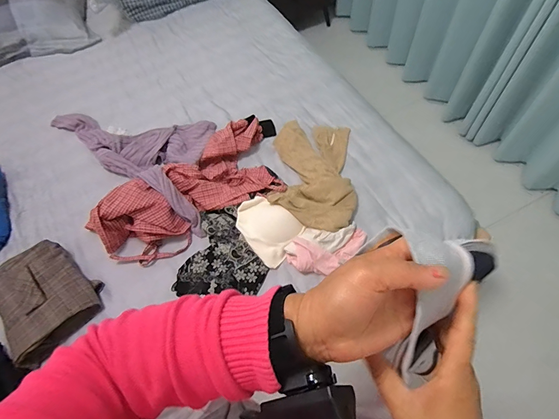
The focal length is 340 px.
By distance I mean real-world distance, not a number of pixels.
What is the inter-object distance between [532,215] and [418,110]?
73.4 cm

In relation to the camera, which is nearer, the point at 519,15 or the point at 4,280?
the point at 4,280

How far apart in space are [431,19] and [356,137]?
971mm

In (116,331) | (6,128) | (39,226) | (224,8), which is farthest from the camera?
(224,8)

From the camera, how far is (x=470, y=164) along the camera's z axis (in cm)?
163.6

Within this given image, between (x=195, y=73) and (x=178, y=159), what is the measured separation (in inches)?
18.94

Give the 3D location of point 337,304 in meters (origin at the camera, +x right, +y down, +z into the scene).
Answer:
(0.041, 0.067, 0.240)

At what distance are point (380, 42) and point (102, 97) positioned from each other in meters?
1.519

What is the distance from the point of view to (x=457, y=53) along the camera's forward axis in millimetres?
1552

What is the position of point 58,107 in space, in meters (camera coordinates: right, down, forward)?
(-0.863, -0.398, 1.328)

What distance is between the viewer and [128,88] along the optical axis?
1.339m

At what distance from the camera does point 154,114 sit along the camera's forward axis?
1241 mm

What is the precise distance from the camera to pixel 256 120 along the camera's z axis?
1.127m

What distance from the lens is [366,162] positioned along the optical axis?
1044 mm

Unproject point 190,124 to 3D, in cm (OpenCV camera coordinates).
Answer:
(-31.1, -29.6, 118.6)

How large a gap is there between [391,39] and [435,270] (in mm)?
1988

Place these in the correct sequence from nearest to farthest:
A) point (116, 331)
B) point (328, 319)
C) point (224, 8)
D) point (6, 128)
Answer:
point (328, 319) → point (116, 331) → point (6, 128) → point (224, 8)

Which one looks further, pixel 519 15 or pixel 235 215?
pixel 519 15

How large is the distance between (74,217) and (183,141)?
1.356 ft

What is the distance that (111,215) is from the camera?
90.7cm

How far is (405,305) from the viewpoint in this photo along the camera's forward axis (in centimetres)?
26.9

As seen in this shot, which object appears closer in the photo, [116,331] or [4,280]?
[116,331]

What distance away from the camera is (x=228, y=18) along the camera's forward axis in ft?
5.108
